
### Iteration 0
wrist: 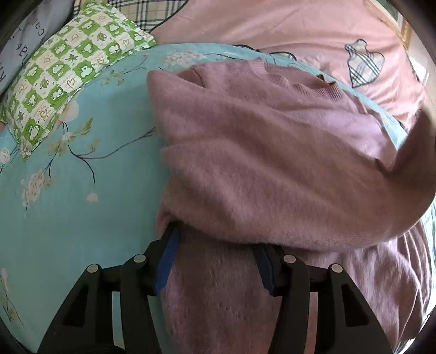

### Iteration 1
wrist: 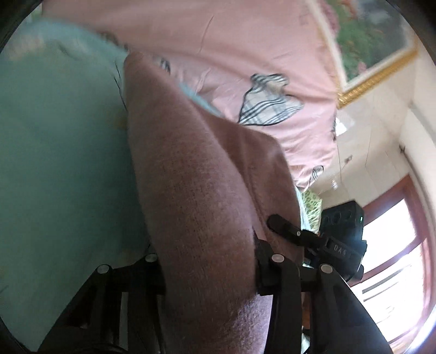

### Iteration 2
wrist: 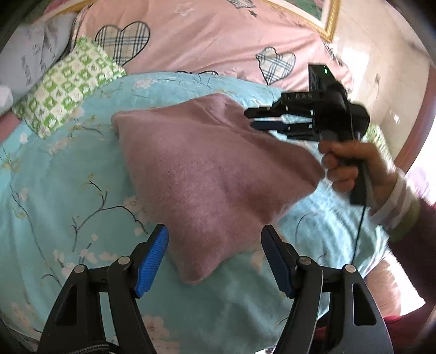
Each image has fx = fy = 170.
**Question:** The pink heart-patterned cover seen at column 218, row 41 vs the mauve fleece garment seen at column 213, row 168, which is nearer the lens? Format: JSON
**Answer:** {"value": "mauve fleece garment"}

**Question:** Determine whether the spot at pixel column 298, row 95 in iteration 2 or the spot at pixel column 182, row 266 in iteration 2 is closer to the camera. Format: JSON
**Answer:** {"value": "spot at pixel column 182, row 266 in iteration 2"}

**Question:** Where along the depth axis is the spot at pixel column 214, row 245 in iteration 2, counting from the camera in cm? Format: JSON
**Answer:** {"value_cm": 13.0}

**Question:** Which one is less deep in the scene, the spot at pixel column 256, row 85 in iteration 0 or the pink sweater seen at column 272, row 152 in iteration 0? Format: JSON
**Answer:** {"value": "pink sweater seen at column 272, row 152 in iteration 0"}

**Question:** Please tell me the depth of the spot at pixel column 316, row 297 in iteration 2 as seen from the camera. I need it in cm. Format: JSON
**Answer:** {"value_cm": 4.6}

